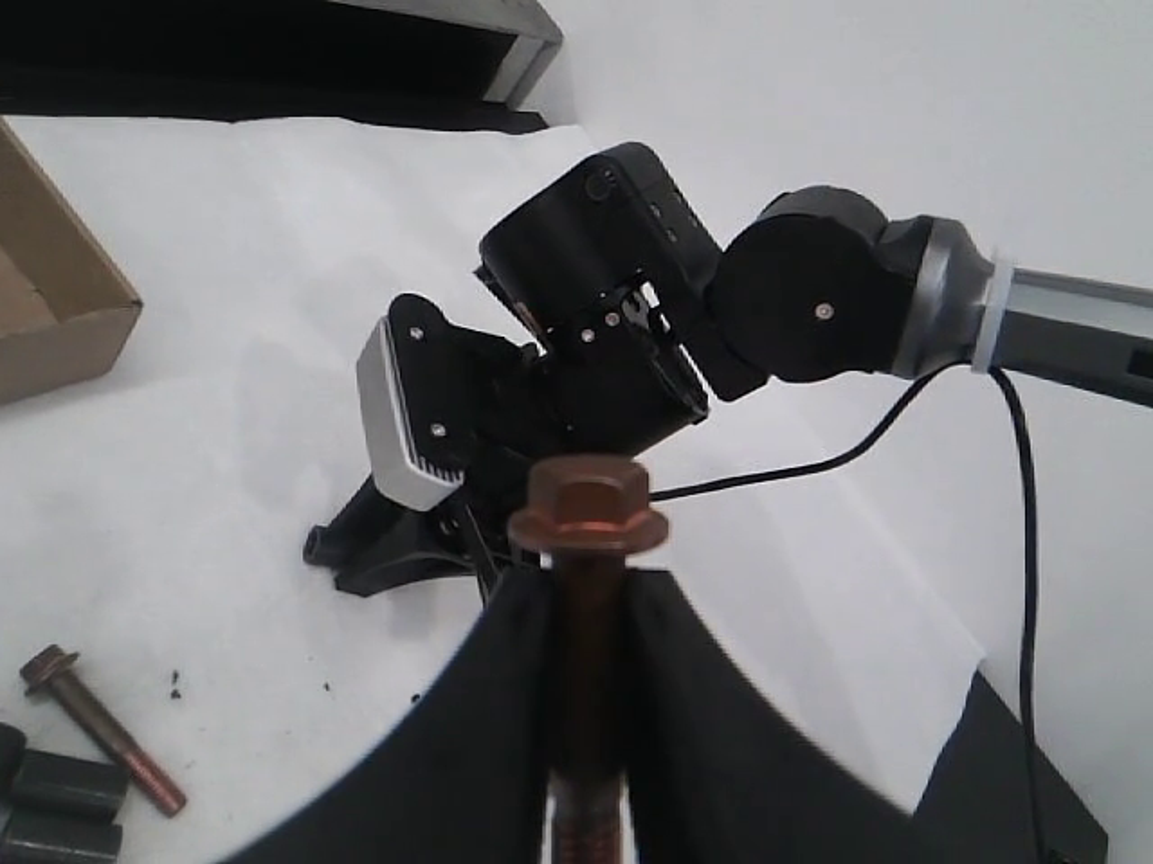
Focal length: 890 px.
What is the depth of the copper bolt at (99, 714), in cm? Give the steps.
Physical size: about 6.4 cm
Edges: (35, 657), (172, 779)
Apparent size = sqrt((172 - 35)^2 + (779 - 657)^2) = 183 px
Distance from the camera = focal length * physical size / apparent size = 890 * 6.4 / 183 = 31.1 cm
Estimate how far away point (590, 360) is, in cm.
30.5
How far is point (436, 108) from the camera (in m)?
0.74
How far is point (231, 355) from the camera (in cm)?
44.9
